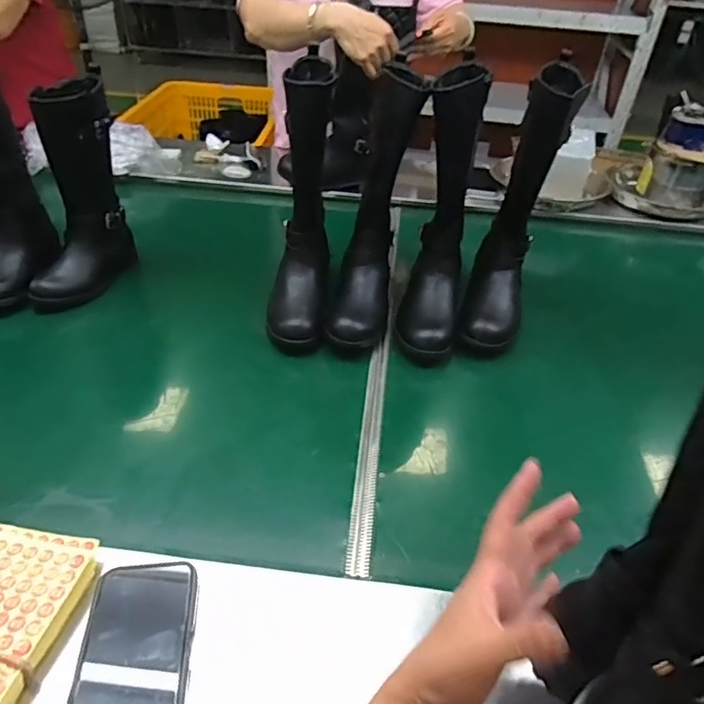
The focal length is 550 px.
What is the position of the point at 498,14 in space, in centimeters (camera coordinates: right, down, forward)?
(57.0, -131.4, 213.3)

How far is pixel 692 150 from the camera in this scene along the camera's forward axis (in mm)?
1091

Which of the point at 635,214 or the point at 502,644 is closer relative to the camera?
the point at 502,644

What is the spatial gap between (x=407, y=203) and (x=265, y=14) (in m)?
0.437

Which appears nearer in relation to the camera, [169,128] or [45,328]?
[45,328]

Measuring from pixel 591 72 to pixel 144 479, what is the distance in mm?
2558

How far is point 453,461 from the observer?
0.626 m

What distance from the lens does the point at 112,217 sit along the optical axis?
33.16 inches

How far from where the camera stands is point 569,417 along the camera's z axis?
24.41 inches

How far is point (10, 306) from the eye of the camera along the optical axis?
0.806 metres

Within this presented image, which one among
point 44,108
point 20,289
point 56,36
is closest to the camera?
point 44,108

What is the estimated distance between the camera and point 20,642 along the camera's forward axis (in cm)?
40.2

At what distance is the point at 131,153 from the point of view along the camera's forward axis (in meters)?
1.158

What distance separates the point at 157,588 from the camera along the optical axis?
44.8 centimetres

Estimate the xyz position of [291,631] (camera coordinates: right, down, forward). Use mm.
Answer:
(-50, 231, 453)

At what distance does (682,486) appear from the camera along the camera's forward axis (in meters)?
0.262

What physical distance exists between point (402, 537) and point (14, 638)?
0.336m

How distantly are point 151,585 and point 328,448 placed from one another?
235 mm

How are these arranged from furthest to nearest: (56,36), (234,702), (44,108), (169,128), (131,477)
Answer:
(169,128) > (56,36) > (44,108) > (131,477) > (234,702)

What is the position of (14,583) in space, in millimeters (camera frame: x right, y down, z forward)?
(-270, 186, 439)

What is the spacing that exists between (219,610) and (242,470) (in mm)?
168

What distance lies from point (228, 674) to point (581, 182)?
1.079 meters

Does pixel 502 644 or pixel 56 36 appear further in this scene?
pixel 56 36
